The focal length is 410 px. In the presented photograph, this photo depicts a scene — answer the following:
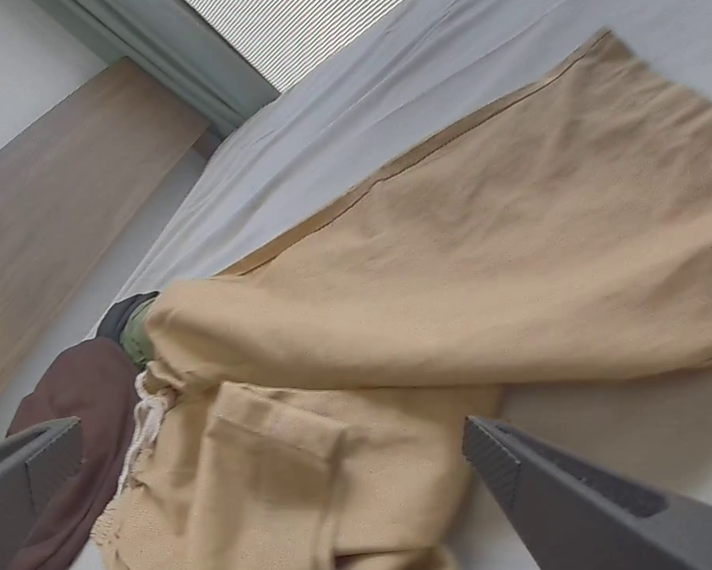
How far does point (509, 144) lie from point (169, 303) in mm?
254

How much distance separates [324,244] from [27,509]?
0.274m

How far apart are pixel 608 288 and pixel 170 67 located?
1.338 m

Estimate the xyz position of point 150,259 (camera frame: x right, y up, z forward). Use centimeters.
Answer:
(-44.4, 4.8, 81.1)

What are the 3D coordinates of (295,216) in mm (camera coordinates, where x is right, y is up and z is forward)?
(-64, 73, 431)

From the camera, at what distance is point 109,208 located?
0.937 m

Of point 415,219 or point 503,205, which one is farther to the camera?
point 415,219

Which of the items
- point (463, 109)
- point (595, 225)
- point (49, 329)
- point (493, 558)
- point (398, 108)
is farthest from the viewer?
point (49, 329)

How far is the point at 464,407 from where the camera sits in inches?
5.50

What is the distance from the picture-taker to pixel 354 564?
4.43 inches

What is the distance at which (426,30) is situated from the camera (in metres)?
0.536

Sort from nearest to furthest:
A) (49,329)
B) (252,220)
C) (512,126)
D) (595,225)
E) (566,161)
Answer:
(595,225)
(566,161)
(512,126)
(252,220)
(49,329)

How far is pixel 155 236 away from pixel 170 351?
889mm

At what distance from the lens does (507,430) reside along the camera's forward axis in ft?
0.293

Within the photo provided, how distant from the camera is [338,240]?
1.025 feet

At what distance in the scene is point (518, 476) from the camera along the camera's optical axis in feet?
0.258

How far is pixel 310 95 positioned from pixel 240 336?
75.2 centimetres

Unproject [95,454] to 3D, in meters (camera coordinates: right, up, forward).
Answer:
(-0.246, -0.177, 0.340)

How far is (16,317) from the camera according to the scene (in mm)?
708

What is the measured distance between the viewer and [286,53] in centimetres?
112.4

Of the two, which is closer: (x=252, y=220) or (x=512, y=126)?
(x=512, y=126)

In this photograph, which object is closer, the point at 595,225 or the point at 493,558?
the point at 493,558

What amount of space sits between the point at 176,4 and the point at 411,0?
0.723m
